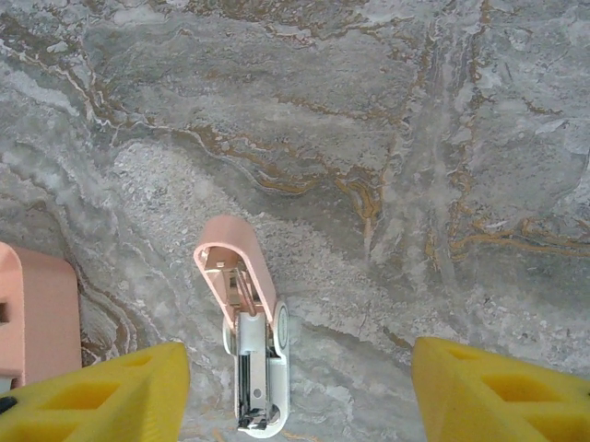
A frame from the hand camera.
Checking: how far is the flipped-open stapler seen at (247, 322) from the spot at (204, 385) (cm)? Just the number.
5.2
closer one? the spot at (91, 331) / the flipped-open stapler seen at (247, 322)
flipped-open stapler seen at (247, 322)
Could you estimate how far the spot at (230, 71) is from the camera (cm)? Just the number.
22.3
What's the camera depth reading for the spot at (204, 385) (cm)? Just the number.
19.2
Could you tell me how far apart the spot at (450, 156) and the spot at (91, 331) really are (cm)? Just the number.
22.6
